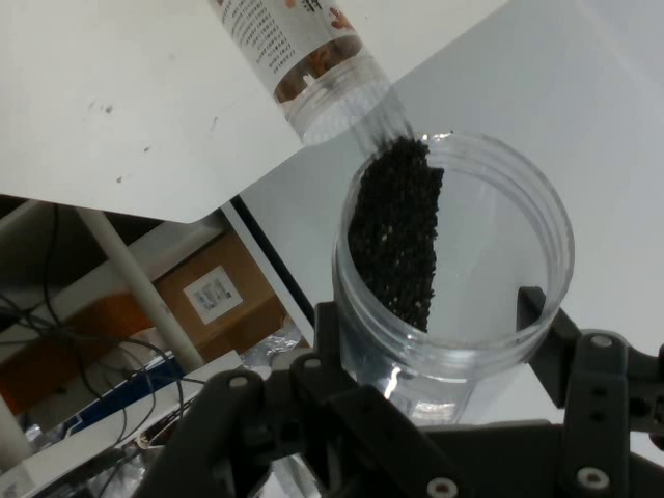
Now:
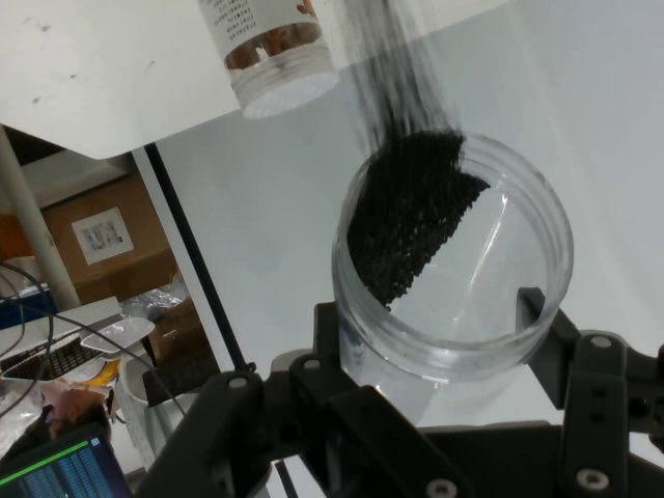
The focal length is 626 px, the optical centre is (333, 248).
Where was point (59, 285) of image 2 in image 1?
[182, 350]
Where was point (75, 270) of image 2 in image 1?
[194, 332]
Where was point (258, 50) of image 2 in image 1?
[305, 77]
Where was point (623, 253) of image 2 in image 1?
out of view
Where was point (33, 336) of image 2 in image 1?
[165, 402]
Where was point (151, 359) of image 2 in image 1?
hidden
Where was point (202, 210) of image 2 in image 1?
[297, 250]
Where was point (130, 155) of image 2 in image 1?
[220, 212]
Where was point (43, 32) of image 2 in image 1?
[108, 114]
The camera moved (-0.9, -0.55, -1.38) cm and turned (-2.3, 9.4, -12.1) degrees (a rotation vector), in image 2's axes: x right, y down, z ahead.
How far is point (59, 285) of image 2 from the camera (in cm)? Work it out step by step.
Same point in image 1: (182, 350)
Lens distortion: small
Without the rotation = (182, 350) rotated by (2.3, -9.4, 12.1) degrees = (53, 283)
Parallax in x = 53 - 59 = -6 px, too small to triangulate
Depth: about 111.1 cm
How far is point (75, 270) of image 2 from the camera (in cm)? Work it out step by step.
Same point in image 1: (194, 332)
Lens distortion: small
Without the rotation = (194, 332) rotated by (2.3, -9.4, 12.1) degrees = (70, 267)
Parallax in x = 70 - 75 = -5 px, too small to triangulate
Depth: about 132.5 cm
